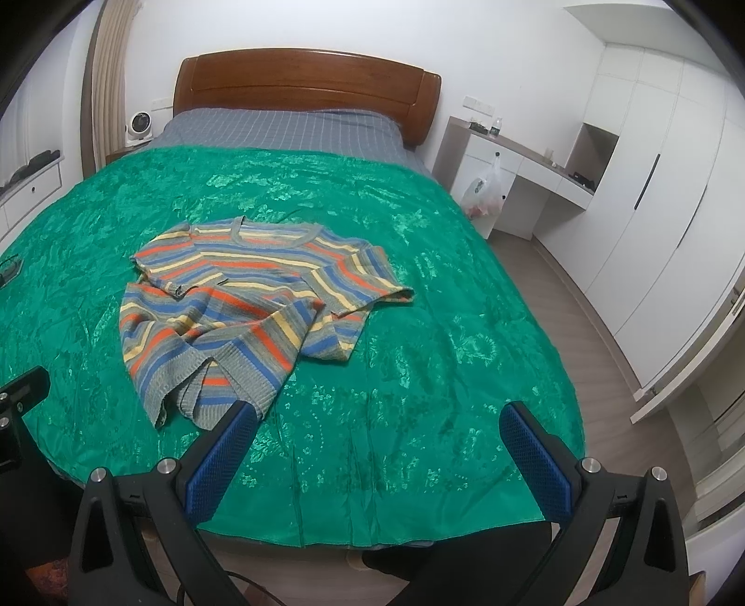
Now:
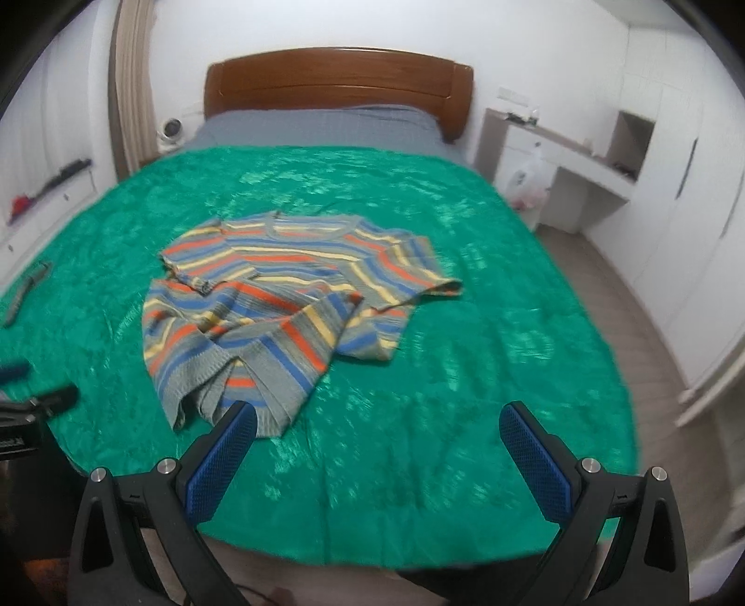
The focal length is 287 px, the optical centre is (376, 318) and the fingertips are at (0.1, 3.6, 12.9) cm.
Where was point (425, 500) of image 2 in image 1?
[385, 484]
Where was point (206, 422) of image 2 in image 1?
[187, 419]
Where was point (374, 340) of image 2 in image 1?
[335, 342]
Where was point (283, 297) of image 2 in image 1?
[252, 303]
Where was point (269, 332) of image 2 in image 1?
[241, 335]
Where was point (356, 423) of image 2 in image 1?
[321, 416]
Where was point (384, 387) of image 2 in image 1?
[344, 384]
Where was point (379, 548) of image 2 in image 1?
[348, 529]
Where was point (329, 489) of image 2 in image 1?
[300, 476]
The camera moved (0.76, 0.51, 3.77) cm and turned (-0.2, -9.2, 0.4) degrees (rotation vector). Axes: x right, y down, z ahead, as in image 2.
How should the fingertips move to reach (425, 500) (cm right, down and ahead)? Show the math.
Same point in image 1: (385, 484)
Lens distortion: too large to triangulate
Depth by eye ≈ 22.5 cm
Right of the camera ≈ 4.5 cm
Down from the camera ≈ 16.9 cm
From the fingertips = (right, down, depth) − fingertips = (4.5, 16.9, 22.5) − (0.1, 3.6, 12.9) = (4.4, 13.3, 9.6) cm
Between the fingers? no
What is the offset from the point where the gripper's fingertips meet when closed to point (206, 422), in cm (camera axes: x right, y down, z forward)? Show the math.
Same point in image 1: (187, 419)
Lens distortion: too large to triangulate
Depth by eye ≈ 23.5 cm
Right of the camera ≈ -16.9 cm
Down from the camera ≈ 10.3 cm
From the fingertips = (right, down, depth) − fingertips = (-16.9, 10.3, 23.5) − (0.1, 3.6, 12.9) = (-17.0, 6.7, 10.6) cm
Between the fingers? no
